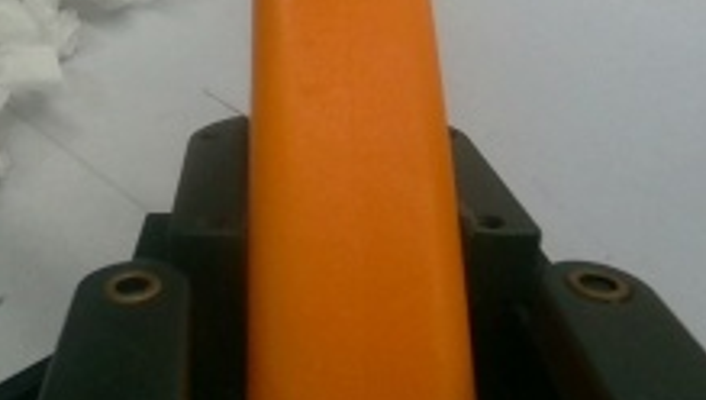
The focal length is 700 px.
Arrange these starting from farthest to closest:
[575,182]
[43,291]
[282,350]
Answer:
[575,182] > [43,291] > [282,350]

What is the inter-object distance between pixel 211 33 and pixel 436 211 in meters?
0.200

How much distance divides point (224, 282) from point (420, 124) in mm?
29

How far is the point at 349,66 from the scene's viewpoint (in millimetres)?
84

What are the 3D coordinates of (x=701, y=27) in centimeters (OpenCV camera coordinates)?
(13.6, -6.9, 28.9)

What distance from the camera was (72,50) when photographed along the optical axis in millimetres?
241

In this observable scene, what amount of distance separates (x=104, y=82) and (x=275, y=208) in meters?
0.182

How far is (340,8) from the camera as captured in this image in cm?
8.7

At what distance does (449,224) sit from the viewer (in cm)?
7.9

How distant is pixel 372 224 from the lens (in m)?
0.077

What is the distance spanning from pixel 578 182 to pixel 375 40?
0.534 ft

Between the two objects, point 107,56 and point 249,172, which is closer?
point 249,172

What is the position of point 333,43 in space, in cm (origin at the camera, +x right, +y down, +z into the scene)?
(-0.2, -1.9, 8.5)

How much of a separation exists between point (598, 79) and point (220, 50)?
13.8 centimetres

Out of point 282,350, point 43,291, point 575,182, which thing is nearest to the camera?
point 282,350

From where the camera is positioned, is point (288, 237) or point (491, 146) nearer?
point (288, 237)

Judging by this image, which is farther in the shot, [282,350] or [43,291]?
[43,291]

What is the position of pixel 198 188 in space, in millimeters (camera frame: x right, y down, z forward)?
(-19, -1, 86)

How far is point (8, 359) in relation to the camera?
0.174m

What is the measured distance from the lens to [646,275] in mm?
215

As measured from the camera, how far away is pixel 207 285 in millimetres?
79

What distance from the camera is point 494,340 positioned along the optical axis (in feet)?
0.274
